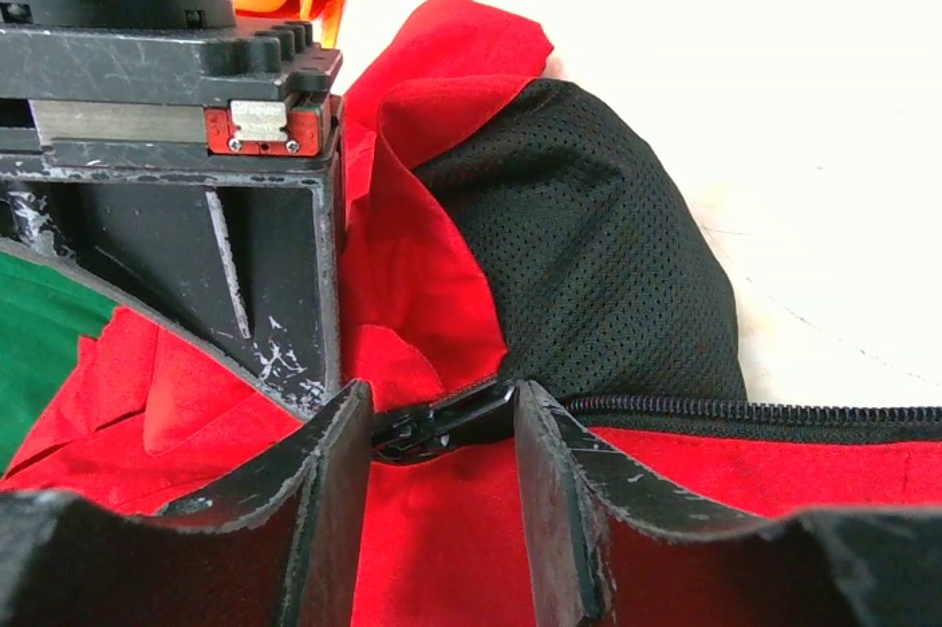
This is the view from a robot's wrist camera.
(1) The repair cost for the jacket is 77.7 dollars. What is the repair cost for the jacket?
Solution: 77.7 dollars
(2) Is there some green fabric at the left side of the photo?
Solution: Yes, a patch of green fabric is visible at the left.
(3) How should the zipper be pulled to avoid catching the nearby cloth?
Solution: Hold the loose fabric clear and pull the slider gently along the line of the teeth.
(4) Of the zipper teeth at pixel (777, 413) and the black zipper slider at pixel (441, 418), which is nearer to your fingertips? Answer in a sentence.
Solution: The fingertips lie closer to one of the zipper teeth at pixel (777, 413) and the black zipper slider at pixel (441, 418): the black zipper slider.
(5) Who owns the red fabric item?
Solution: The photo can't show who owns it.
